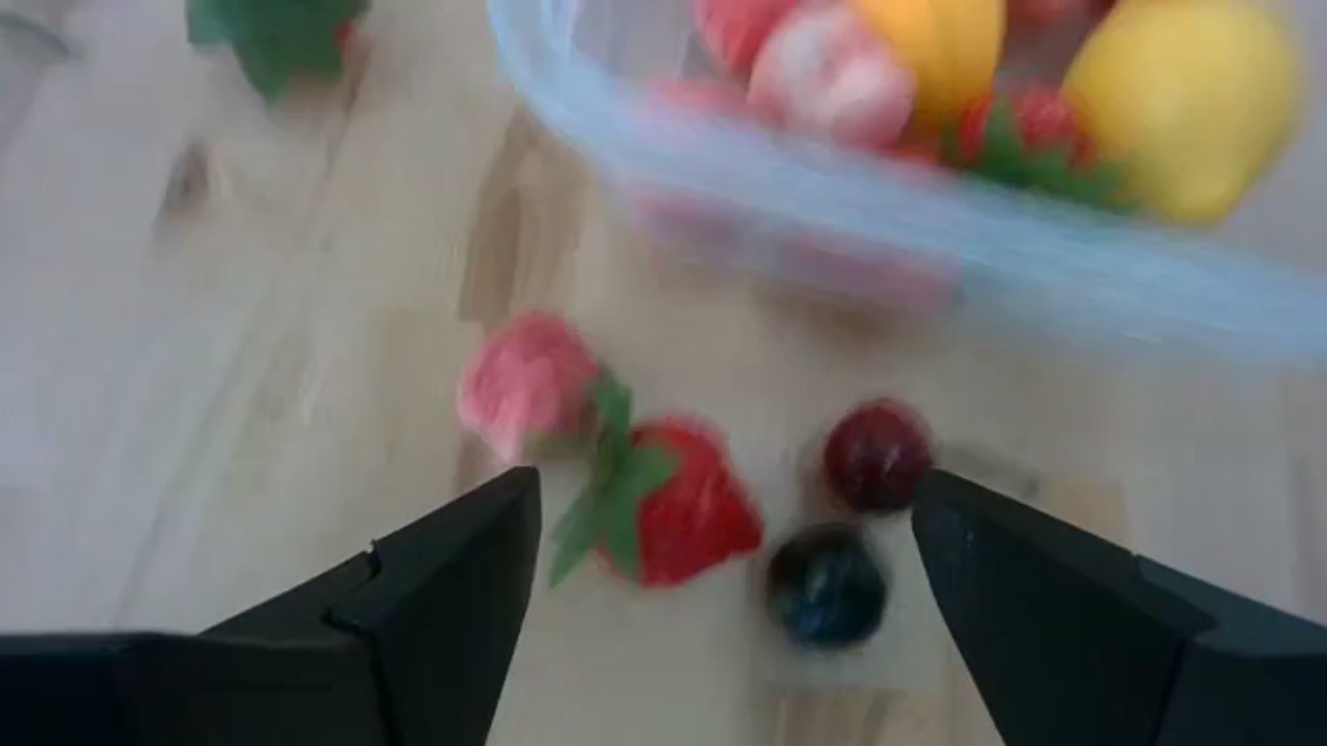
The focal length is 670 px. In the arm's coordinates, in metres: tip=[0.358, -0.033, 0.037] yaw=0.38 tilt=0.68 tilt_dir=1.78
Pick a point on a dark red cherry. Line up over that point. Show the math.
Dark red cherry: pixel (876, 454)
Spot straight below the gripper: (715, 508)
Gap right in the picture ≈ 0.032 m
Gap up in the picture ≈ 0.011 m
Picture right, in the arm's axes = (cos(yaw), sin(yaw)) = (cos(0.38), sin(0.38)) = (0.929, 0.371)
Picture up, in the arm's axes = (-sin(yaw), cos(yaw)) = (-0.371, 0.929)
Move = gap right × picture right + gap up × picture up = 0.032 × (0.929, 0.371) + 0.011 × (-0.371, 0.929) = (0.026, 0.022) m
New position = tip + move = (0.358, -0.033) + (0.026, 0.022) = (0.384, -0.011) m
Length of the move = √(0.026² + 0.022²) = 0.034 m
Lined up already (within 0.02 m)? 0.034 ≥ 0.02, so no
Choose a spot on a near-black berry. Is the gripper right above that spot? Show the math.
Near-black berry: pixel (828, 587)
Spot straight below the gripper: (715, 508)
Gap right in the picture ≈ 0.021 m
Gap up in the picture ≈ -0.014 m
Picture right, in the arm's axes = (cos(yaw), sin(yaw)) = (cos(0.38), sin(0.38)) = (0.929, 0.371)
Picture up, in the arm's axes = (-sin(yaw), cos(yaw)) = (-0.371, 0.929)
Move = gap right × picture right + gap up × picture up = 0.021 × (0.929, 0.371) + (-0.014) × (-0.371, 0.929) = (0.025, -0.005) m
New position = tip + move = (0.358, -0.033) + (0.025, -0.005) = (0.383, -0.038) m
Length of the move = √(0.025² + (-0.005)²) = 0.025 m
Lined up (within 0.02 m)? 0.025 ≥ 0.02, so no
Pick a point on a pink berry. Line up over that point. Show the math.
Pink berry: pixel (533, 384)
Spot straight below the gripper: (715, 508)
Gap right in the picture ≈ -0.033 m
Gap up in the picture ≈ 0.022 m
Picture right, in the arm's axes = (cos(yaw), sin(yaw)) = (cos(0.38), sin(0.38)) = (0.929, 0.371)
Picture up, in the arm's axes = (-sin(yaw), cos(yaw)) = (-0.371, 0.929)
Move = gap right × picture right + gap up × picture up = -0.033 × (0.929, 0.371) + 0.022 × (-0.371, 0.929) = (-0.039, 0.008) m
New position = tip + move = (0.358, -0.033) + (-0.039, 0.008) = (0.319, -0.025) m
Length of the move = √((-0.039)² + 0.008²) = 0.040 m
Lined up already (within 0.02 m)? 0.040 ≥ 0.02, so no
